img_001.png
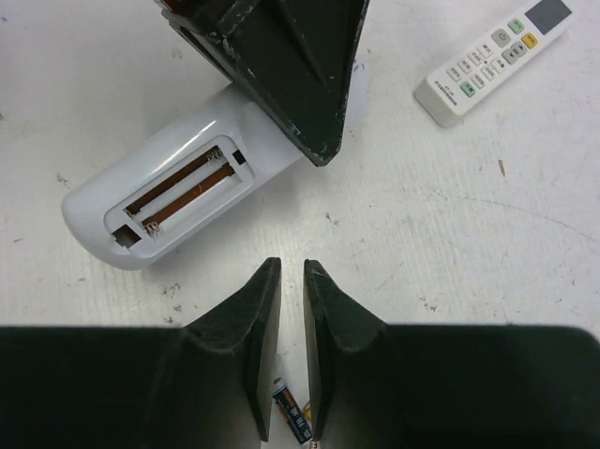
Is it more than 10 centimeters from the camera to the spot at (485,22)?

Yes

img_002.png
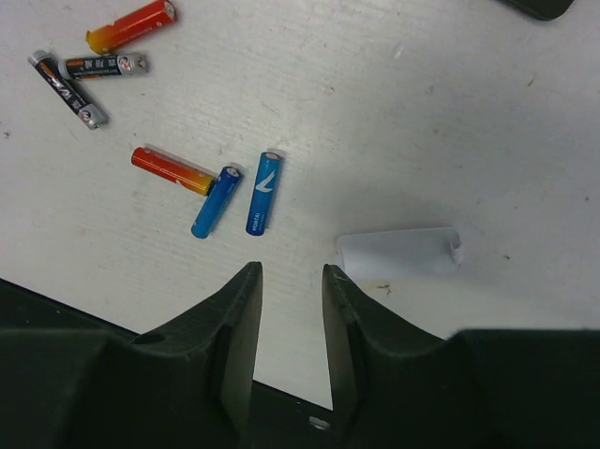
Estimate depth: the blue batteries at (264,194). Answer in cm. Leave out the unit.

18.1

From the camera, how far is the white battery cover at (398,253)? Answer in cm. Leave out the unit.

18.8

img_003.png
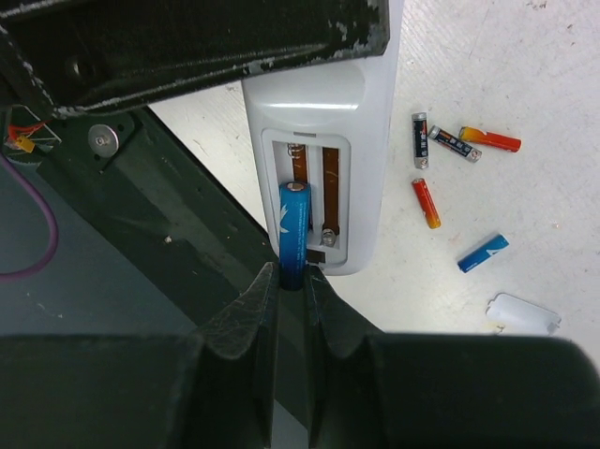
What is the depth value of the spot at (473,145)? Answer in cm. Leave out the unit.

28.3

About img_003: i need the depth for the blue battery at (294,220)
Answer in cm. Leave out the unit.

12.8

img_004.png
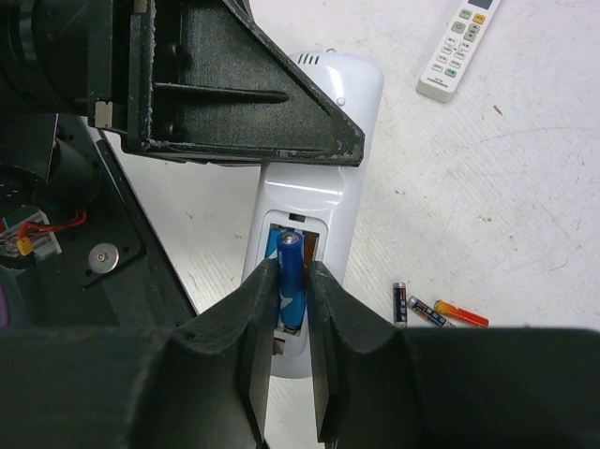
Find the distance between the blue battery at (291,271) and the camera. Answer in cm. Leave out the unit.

14.2

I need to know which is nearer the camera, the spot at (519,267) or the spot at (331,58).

spot at (331,58)

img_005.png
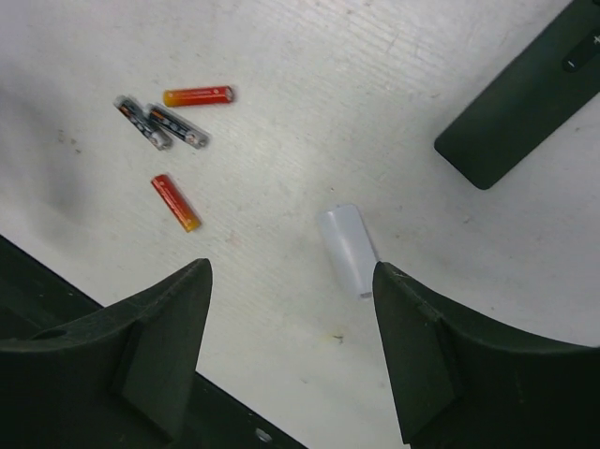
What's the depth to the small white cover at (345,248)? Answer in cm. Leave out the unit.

23.5

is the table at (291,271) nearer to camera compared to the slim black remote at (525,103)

No

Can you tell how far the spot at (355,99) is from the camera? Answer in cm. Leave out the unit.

20.6

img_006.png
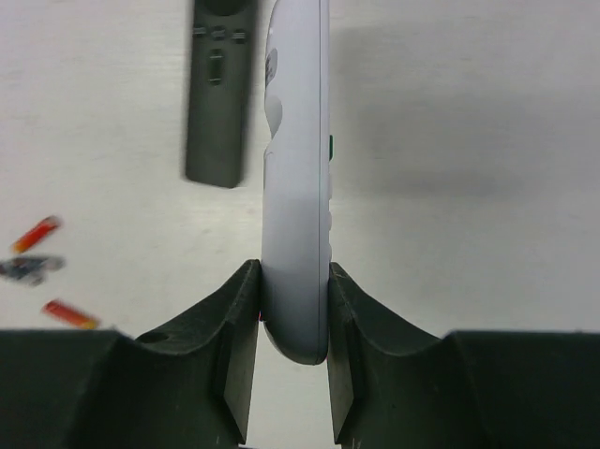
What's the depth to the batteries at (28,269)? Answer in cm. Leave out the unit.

29.1

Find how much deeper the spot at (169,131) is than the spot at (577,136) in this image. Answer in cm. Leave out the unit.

3.7

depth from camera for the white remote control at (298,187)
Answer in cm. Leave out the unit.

11.9

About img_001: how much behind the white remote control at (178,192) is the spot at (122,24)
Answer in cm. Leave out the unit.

8.1

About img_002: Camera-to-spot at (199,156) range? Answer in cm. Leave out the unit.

19.0

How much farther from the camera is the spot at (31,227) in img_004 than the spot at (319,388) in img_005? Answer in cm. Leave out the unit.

7.8

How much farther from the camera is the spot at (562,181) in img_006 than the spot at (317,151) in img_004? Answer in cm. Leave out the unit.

7.8

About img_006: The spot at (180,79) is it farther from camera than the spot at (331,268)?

Yes

